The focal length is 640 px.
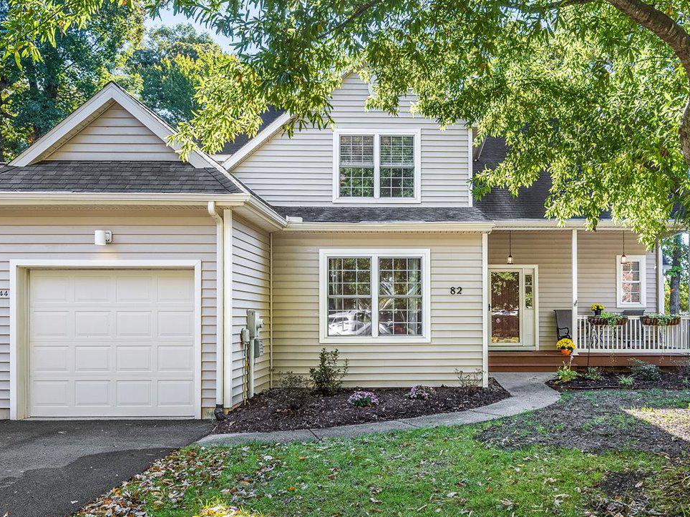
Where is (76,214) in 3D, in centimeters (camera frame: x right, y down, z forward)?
(-383, -66, 982)

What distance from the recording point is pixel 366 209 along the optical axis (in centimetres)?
1233

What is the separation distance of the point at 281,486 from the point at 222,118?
390cm

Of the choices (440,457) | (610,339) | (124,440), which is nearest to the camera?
(440,457)

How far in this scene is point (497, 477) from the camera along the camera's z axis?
6.13 m

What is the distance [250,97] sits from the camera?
6.41 m

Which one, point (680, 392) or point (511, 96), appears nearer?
point (511, 96)

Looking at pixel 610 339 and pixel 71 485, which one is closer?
pixel 71 485

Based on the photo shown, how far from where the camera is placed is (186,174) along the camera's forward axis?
32.3 ft

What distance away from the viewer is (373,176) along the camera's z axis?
12634 millimetres

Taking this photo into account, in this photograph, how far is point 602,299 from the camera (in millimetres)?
15035

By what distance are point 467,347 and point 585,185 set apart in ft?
16.1

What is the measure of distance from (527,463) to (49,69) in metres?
19.5

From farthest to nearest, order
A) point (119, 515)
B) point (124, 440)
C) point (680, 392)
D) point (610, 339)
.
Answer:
point (610, 339) → point (680, 392) → point (124, 440) → point (119, 515)

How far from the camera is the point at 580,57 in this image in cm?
915

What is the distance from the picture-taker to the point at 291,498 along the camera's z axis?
5.82 meters

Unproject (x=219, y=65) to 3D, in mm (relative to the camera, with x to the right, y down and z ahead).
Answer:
(-1350, -2116, 7164)

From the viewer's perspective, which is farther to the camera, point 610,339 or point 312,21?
point 610,339

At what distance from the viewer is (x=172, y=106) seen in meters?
24.2

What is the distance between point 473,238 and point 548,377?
153 inches

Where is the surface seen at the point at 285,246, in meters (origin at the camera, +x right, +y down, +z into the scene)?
(-1.06, -0.24, 12.22)

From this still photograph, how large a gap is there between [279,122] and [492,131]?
15.7ft

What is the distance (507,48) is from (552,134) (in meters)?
1.28
